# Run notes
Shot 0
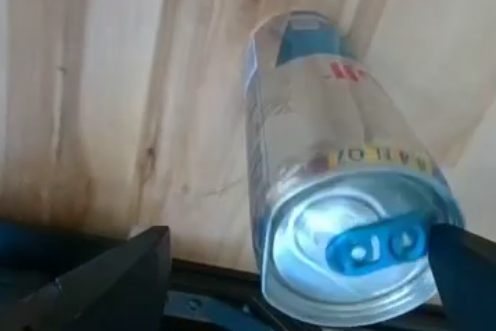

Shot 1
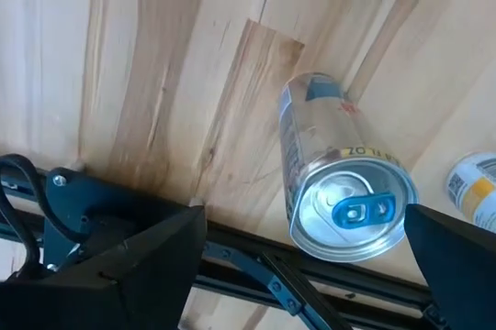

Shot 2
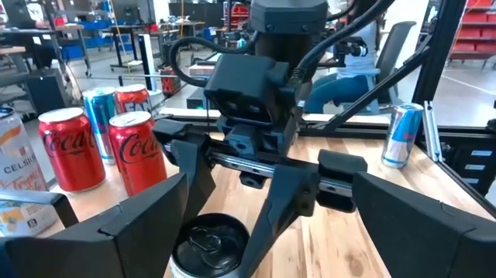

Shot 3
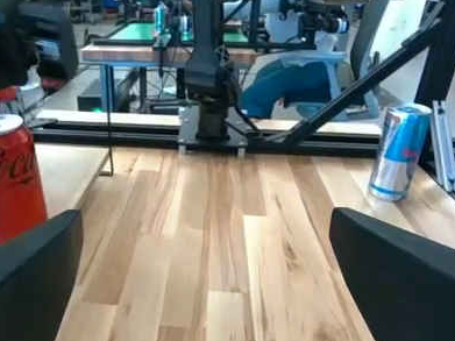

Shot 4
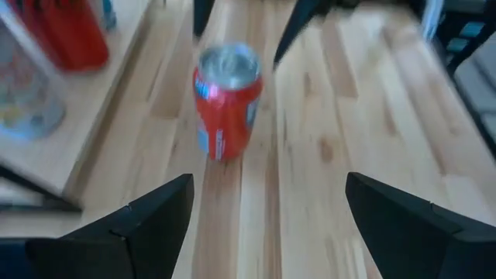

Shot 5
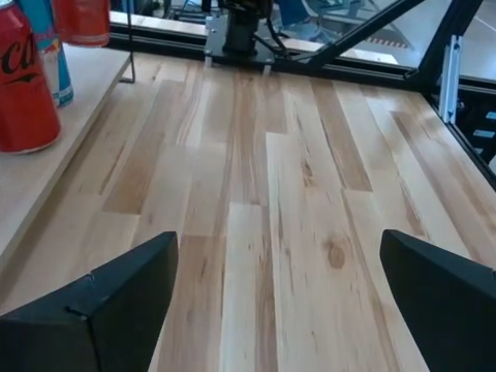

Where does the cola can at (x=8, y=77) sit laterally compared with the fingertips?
Left 0.199 m
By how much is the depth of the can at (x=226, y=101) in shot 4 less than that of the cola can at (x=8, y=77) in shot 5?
0.044 m
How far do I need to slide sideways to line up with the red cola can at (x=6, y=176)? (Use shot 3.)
Left 0.164 m
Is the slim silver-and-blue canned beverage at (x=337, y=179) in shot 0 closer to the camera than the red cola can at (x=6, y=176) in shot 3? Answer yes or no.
Yes
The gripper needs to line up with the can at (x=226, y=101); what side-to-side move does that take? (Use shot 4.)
Left 0.030 m
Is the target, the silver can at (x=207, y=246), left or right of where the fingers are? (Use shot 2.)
Left
